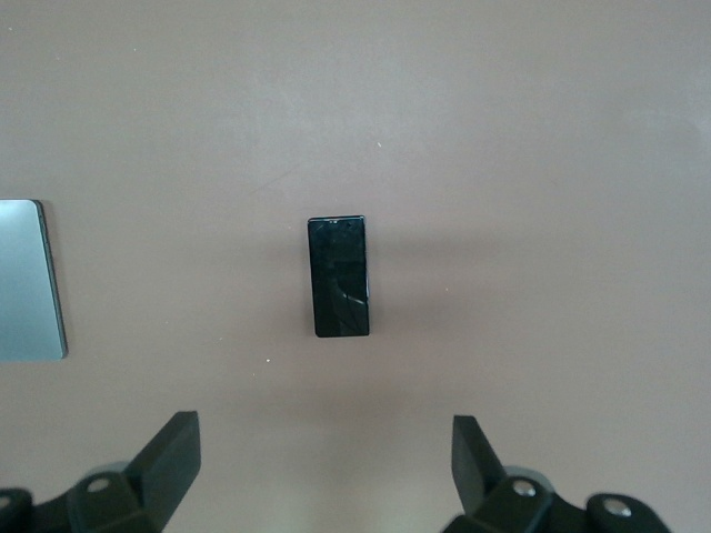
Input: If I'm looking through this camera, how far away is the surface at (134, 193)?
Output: The surface at (134, 193) sits about 20.8 inches away.
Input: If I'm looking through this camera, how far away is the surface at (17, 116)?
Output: The surface at (17, 116) sits about 20.0 inches away.
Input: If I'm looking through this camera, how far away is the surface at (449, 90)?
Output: The surface at (449, 90) sits about 20.0 inches away.
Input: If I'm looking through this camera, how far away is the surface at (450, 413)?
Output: The surface at (450, 413) sits about 23.5 inches away.
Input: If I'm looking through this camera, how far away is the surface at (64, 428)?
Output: The surface at (64, 428) sits about 23.4 inches away.
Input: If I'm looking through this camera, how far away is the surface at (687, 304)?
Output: The surface at (687, 304) sits about 22.3 inches away.
